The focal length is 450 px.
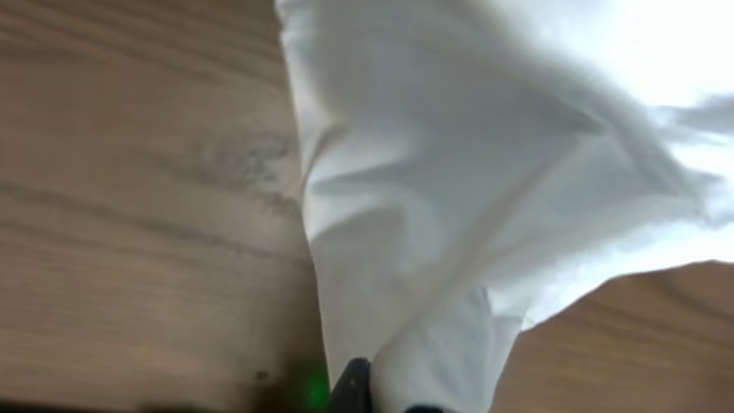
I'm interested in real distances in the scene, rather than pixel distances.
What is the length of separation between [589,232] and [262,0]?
17.4 cm

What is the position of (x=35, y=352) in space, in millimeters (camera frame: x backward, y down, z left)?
(-242, 78, 177)

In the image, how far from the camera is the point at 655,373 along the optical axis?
257mm

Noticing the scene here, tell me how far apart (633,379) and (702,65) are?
0.179 m

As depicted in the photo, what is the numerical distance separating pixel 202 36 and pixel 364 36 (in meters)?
0.063

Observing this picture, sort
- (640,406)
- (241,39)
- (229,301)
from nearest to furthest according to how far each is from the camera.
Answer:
(241,39) < (229,301) < (640,406)

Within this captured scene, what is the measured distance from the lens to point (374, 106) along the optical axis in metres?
0.191

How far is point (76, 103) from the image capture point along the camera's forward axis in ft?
0.621

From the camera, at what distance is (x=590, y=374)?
0.841 feet

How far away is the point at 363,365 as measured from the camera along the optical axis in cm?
8.6

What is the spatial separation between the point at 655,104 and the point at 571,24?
0.056 m

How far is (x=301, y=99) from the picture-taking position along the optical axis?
7.43 inches

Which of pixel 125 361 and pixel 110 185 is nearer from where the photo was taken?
pixel 110 185

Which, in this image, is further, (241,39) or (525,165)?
(525,165)

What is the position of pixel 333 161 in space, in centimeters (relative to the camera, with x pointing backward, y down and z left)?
(-19.8, -1.9, 1.5)

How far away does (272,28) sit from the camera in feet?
0.588

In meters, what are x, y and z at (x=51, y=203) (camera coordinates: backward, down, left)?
(-0.207, -0.001, 0.143)

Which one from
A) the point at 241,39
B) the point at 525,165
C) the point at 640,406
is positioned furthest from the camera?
the point at 640,406

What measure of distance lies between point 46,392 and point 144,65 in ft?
0.648

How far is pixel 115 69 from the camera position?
184mm

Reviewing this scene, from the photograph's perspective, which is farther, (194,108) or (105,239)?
(105,239)

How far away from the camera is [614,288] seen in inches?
9.13

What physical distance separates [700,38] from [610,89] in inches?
1.56
